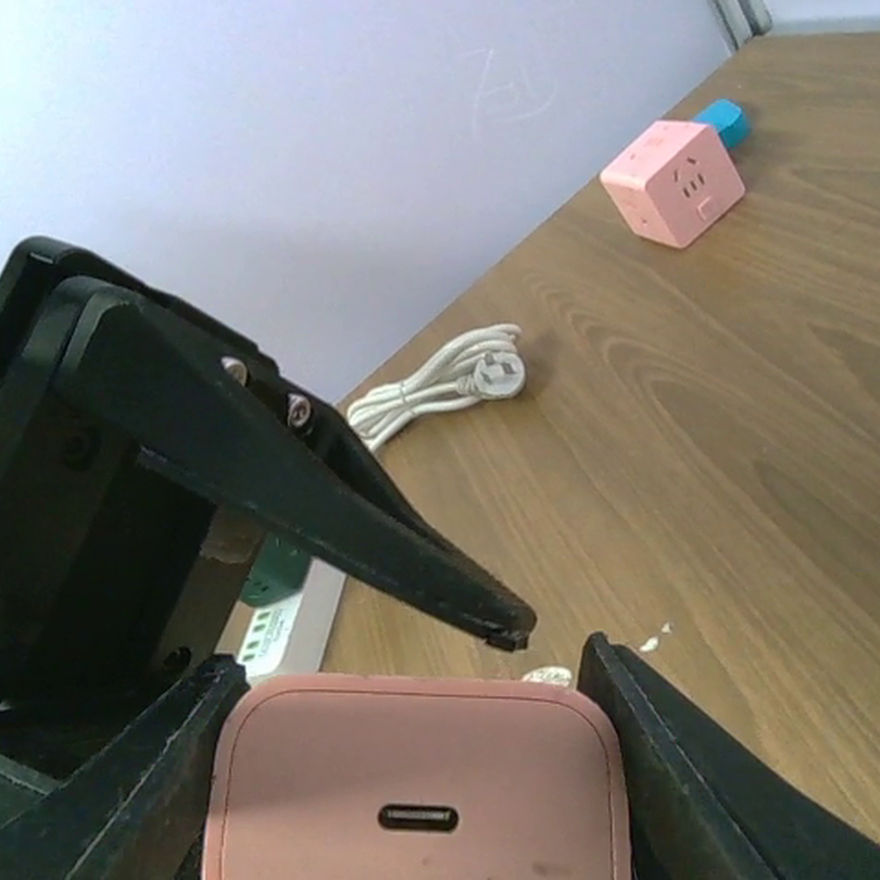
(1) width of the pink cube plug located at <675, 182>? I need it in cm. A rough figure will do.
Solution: 8
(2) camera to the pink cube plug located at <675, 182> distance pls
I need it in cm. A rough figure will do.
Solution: 47
